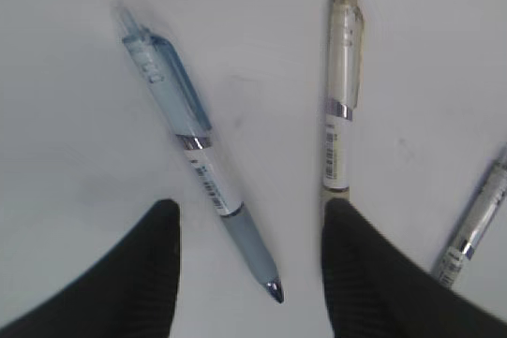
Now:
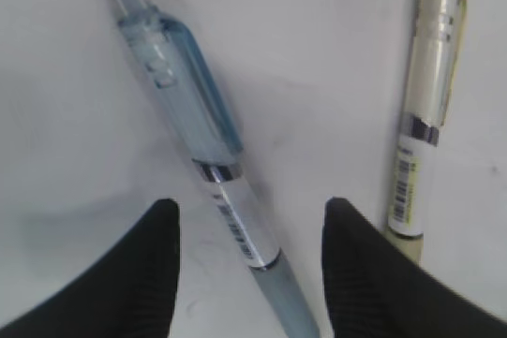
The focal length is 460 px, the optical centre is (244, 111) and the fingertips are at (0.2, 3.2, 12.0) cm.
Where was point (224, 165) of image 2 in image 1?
[198, 138]
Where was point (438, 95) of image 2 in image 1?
[348, 84]
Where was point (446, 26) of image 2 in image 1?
[348, 36]
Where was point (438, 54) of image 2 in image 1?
[345, 55]
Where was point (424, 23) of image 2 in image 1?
[334, 34]
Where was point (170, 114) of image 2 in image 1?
[158, 102]
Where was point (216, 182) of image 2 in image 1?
[192, 149]
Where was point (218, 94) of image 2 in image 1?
[193, 87]
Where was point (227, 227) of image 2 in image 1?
[202, 185]
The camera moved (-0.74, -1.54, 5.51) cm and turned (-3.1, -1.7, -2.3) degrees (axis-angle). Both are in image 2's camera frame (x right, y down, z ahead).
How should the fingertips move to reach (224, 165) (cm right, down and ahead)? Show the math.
In image 1: (198, 138)
Lens distortion: small
Corrected for the turn = (198, 138) rotated by (3.1, 1.7, 2.3) degrees = (211, 111)
Parallax in y = 111 - 165 = -54 px
Pixels from centre = 111 - 111 = 0 px
Depth = (focal length × move down - pixels from centre × move ahead) / parallax = (460 × (-1.54) - 0 × 5.51) / (-54) = (-708.4 - 0) / (-54) = -708.4 / (-54) = 13.1 cm
Right of the camera = (x - centre x) × depth / focal length = (224 - 244) × 13.1 / 460 = -0.6 cm
Down from the camera = (y - centre y) × depth / focal length = (165 - 111) × 13.1 / 460 = 1.5 cm
Offset = (right, down, depth) - fingertips = (-0.6, 1.5, 13.1) - (0.2, 3.2, 12.0) = (-0.8, -1.7, 1.1) cm
Is that point where the fingertips would close? no
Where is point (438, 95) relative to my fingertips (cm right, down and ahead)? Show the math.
In image 1: (348, 84)
Lens distortion: small
Corrected for the turn = (348, 84) rotated by (3.1, 1.7, 2.3) degrees = (364, 63)
Parallax in x = 364 - 438 = -74 px
Pixels from centre = 364 - 244 = 120 px
Depth = (focal length × move right - pixels from centre × move ahead) / parallax = (460 × (-0.74) - 120 × 5.51) / (-74) = (-340.4 - 661.2) / (-74) = -1001.6 / (-74) = 13.5 cm
Right of the camera = (x - centre x) × depth / focal length = (438 - 244) × 13.5 / 460 = 5.7 cm
Down from the camera = (y - centre y) × depth / focal length = (95 - 111) × 13.5 / 460 = -0.5 cm
Offset = (right, down, depth) - fingertips = (5.7, -0.5, 13.5) - (0.2, 3.2, 12.0) = (5.5, -3.7, 1.5) cm
Is that point where the fingertips would close? no
